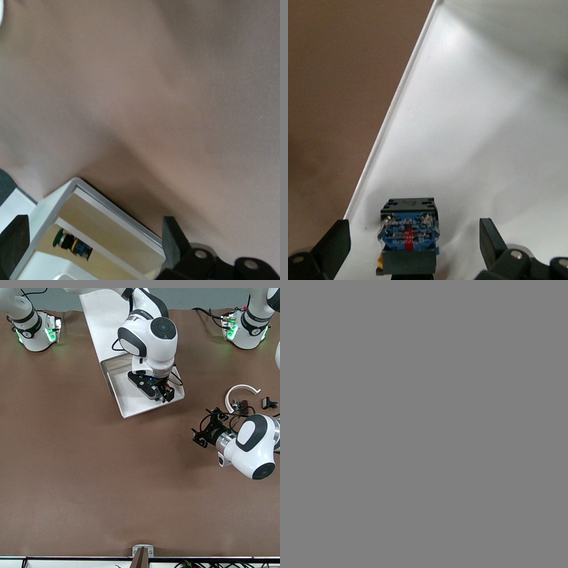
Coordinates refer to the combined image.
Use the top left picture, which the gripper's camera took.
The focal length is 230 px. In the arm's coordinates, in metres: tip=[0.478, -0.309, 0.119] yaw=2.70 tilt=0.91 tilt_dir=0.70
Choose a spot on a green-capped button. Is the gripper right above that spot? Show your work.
Green-capped button: pixel (72, 243)
Going straight down, the gripper lands at: (155, 118)
Gap right in the image ≈ -0.093 m
Gap up in the image ≈ -0.299 m
Image right, in the arm's axes = (cos(yaw), sin(yaw)) = (cos(2.70), sin(2.70)) = (-0.904, 0.427)
Image up, in the arm's axes = (-sin(yaw), cos(yaw)) = (-0.427, -0.904)
Move = gap right × image right + gap up × image up = -0.093 × (-0.904, 0.427) + (-0.299) × (-0.427, -0.904) = (0.212, 0.231) m
Goal = tip + move = (0.478, -0.309) + (0.212, 0.231) = (0.690, -0.078) m
Length of the move = √(0.212² + 0.231²) = 0.314 m
Lined up (within 0.02 m)? 0.314 ≥ 0.02, so no
